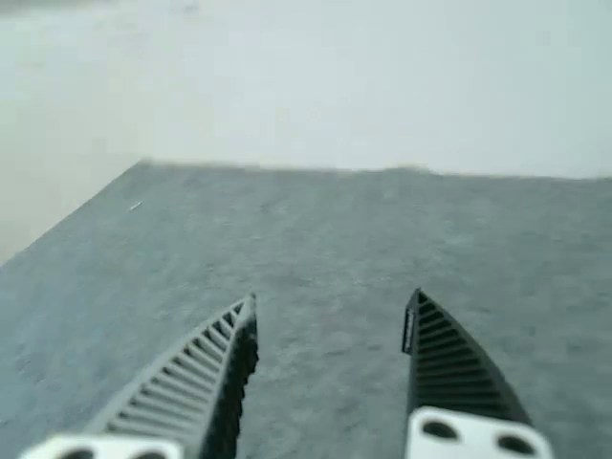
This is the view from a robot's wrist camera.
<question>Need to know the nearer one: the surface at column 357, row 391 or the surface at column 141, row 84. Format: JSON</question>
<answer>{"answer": "surface at column 357, row 391"}</answer>
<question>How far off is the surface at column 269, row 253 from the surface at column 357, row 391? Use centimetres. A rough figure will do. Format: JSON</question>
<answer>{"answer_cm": 16}</answer>
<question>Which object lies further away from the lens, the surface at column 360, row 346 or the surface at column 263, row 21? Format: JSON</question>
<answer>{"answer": "surface at column 263, row 21"}</answer>
